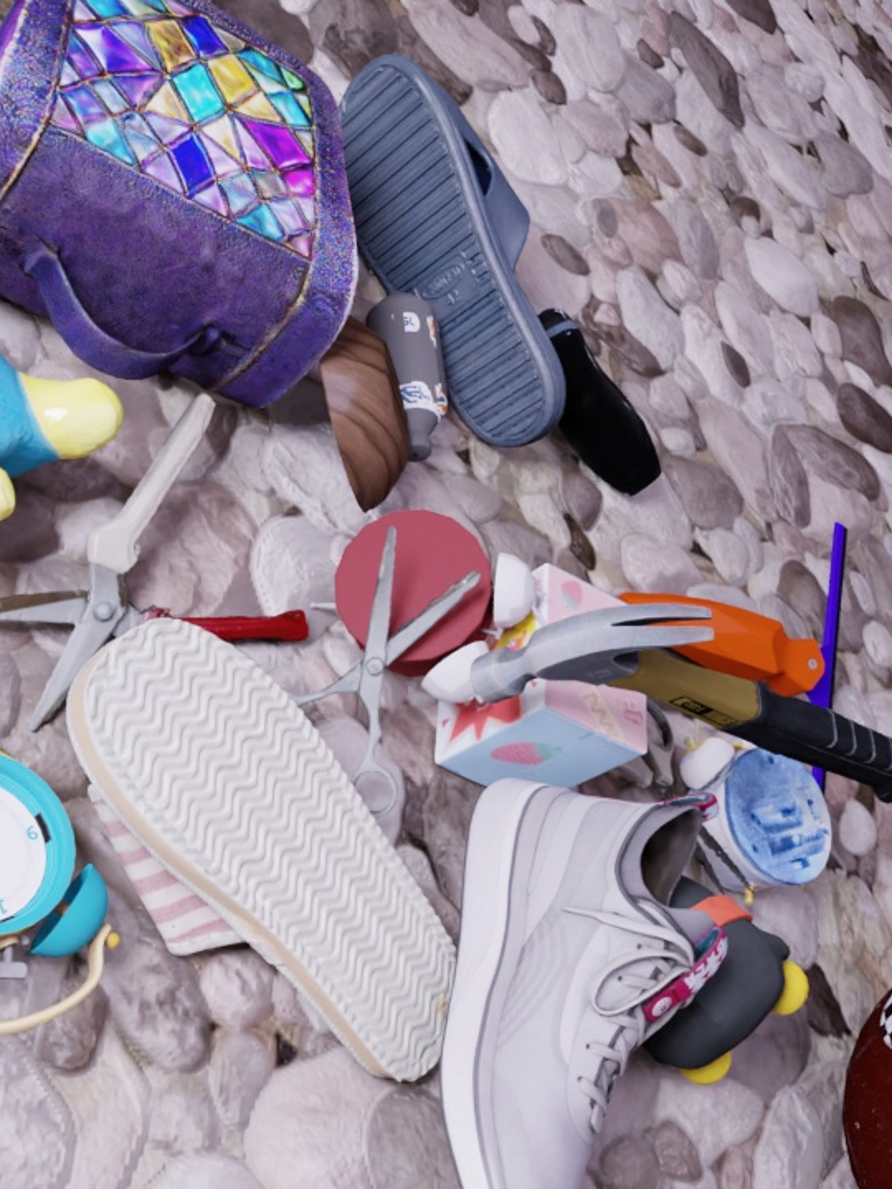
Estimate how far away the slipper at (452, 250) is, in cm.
98.9
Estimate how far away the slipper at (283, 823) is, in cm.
71.5
